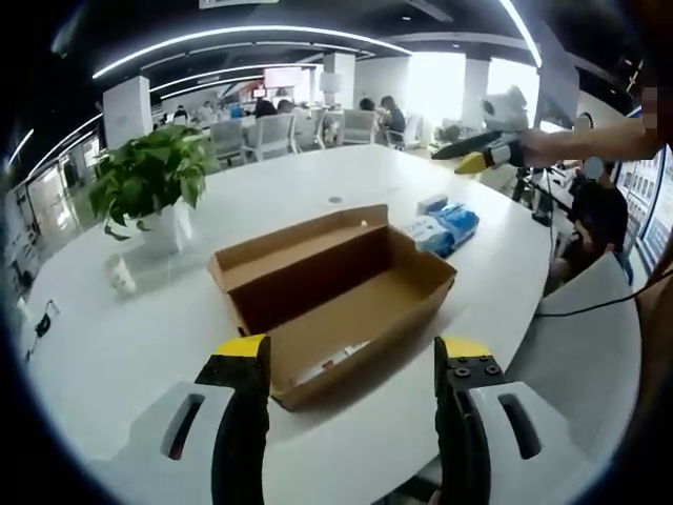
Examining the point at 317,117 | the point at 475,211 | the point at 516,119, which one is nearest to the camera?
the point at 516,119

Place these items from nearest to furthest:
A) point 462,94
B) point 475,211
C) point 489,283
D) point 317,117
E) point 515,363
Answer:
point 515,363, point 489,283, point 475,211, point 317,117, point 462,94

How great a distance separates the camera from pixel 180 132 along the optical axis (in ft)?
1.176

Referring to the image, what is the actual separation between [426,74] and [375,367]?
594.7 cm

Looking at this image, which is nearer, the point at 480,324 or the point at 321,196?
the point at 480,324

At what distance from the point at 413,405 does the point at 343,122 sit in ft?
10.745

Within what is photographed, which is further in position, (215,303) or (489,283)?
(489,283)

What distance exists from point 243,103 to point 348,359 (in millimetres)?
6312

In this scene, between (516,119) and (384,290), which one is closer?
(516,119)

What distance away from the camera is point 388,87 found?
4752mm

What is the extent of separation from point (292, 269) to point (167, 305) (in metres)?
0.285

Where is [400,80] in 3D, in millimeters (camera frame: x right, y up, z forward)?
(1385, 4216, 4462)

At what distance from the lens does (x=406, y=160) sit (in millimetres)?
1072

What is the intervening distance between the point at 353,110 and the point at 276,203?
274.2 centimetres

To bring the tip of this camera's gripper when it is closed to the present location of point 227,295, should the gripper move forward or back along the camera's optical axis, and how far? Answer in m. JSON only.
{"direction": "forward", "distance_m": 0.123}

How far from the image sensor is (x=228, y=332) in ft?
0.976

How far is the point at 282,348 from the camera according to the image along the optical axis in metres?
0.285

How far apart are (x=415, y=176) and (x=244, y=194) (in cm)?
67.4

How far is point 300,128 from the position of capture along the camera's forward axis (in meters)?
2.373

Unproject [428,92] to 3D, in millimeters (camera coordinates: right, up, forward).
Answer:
(1961, 3637, 4131)

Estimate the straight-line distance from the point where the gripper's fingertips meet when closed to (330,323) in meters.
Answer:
0.213

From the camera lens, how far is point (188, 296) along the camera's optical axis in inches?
13.50

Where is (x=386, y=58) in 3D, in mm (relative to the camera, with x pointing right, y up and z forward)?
(1083, 5007, 4357)

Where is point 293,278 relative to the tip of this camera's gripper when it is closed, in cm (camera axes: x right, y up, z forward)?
(-7.1, 0.4, 18.3)

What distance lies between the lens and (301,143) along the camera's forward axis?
8.134ft

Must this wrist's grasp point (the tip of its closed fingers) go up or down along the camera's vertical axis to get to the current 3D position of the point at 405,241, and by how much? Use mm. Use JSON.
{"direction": "up", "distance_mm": 56}

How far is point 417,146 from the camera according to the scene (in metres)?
4.083
